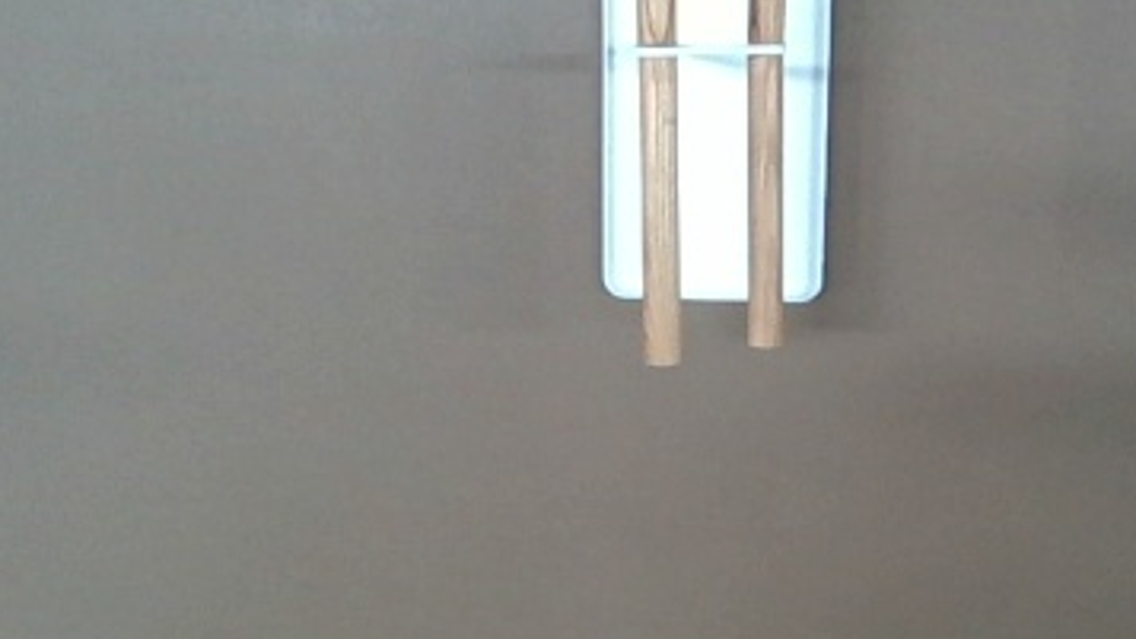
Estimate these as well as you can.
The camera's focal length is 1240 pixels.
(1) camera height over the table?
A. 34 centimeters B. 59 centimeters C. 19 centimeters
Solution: B
